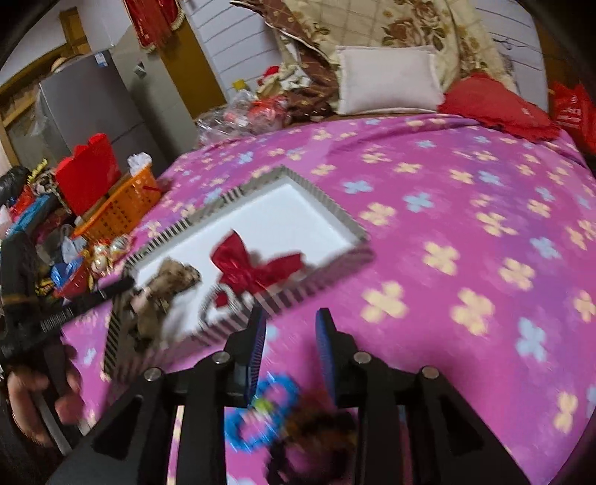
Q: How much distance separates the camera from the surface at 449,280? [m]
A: Roughly 0.17m from the viewpoint.
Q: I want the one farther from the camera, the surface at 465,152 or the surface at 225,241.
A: The surface at 465,152 is farther.
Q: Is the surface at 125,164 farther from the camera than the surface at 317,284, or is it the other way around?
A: The surface at 125,164 is deeper.
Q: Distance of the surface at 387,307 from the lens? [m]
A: Estimated at 0.18m.
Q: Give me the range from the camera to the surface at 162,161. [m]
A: Maybe 1.30m.
